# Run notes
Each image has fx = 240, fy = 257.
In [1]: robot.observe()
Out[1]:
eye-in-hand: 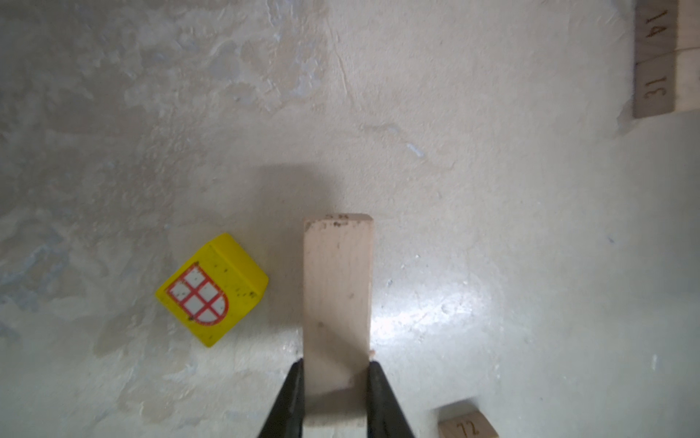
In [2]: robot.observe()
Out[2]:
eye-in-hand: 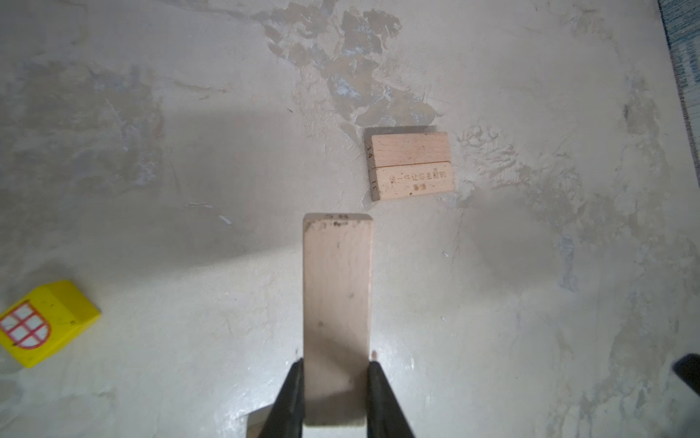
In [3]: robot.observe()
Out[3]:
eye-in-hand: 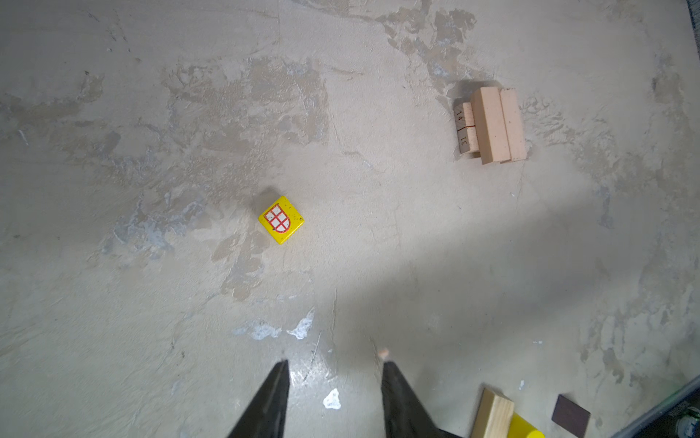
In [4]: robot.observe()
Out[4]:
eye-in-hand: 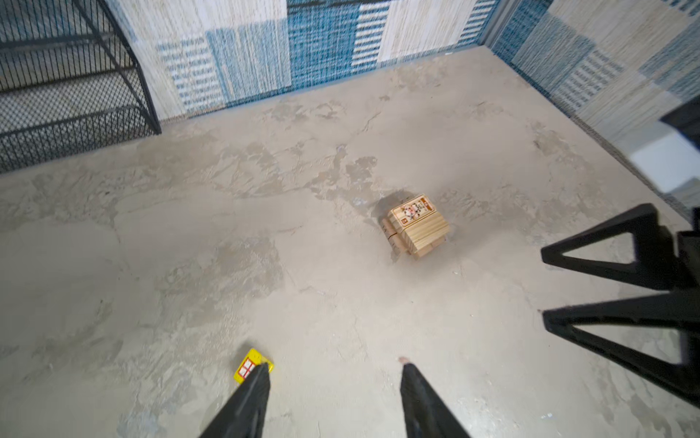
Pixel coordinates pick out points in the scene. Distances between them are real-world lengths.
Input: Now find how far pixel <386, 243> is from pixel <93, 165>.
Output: About 43.1 cm.
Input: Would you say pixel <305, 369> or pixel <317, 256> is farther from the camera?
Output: Pixel <317, 256>.
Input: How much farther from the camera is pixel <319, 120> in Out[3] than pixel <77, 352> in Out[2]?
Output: 9.8 cm.
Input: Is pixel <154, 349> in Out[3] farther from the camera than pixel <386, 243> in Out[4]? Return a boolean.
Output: False
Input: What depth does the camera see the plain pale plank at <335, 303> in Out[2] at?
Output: About 8.6 cm.
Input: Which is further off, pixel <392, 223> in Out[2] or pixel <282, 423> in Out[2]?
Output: Pixel <392, 223> in Out[2].
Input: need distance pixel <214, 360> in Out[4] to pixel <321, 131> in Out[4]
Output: About 34.4 cm.
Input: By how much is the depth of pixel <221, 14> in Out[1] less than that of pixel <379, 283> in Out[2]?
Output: 10.4 cm.
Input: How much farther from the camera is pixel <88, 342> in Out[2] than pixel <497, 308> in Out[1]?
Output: 2.0 cm.
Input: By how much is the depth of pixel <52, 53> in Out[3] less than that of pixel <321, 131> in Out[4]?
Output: 23.9 cm.
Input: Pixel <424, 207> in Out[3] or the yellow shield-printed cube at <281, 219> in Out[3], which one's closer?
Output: The yellow shield-printed cube at <281, 219> in Out[3].
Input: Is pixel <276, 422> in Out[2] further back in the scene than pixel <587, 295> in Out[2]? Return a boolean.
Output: False
